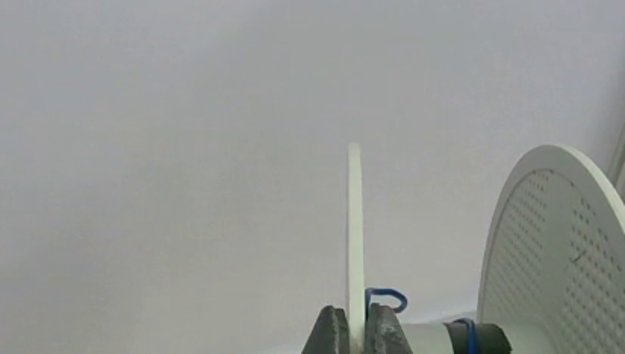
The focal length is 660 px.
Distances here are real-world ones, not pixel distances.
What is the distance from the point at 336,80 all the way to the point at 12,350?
1.422ft

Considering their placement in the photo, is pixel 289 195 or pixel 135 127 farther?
pixel 289 195

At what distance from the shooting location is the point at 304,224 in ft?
2.456

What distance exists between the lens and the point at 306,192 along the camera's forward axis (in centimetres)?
73.1

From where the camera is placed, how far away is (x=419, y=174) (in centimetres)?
78.0

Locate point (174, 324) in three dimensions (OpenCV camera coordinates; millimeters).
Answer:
(-156, 169, 745)

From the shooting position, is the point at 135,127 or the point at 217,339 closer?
the point at 135,127

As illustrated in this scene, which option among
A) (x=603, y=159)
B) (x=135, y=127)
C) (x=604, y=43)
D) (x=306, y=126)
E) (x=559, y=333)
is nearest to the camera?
(x=559, y=333)

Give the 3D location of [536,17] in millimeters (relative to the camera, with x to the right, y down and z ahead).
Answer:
(254, -179, 740)

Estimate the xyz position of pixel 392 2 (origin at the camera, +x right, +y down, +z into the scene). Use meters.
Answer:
(0.081, -0.173, 0.667)

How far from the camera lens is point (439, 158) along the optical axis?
77.9 cm

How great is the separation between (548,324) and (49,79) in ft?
1.650

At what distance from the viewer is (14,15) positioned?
0.549 meters

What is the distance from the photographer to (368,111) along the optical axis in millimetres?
712

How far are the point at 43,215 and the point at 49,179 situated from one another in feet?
0.124

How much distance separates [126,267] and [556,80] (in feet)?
1.788

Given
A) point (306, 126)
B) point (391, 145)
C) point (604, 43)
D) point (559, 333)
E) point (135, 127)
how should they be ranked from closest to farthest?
point (559, 333) → point (135, 127) → point (306, 126) → point (391, 145) → point (604, 43)

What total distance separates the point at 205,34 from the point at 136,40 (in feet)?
0.195

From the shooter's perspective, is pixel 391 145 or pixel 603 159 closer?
pixel 391 145

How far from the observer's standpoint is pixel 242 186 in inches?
27.41

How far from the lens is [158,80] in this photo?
0.614 meters

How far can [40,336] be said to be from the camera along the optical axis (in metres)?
0.686

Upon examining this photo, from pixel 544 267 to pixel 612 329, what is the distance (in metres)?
0.045
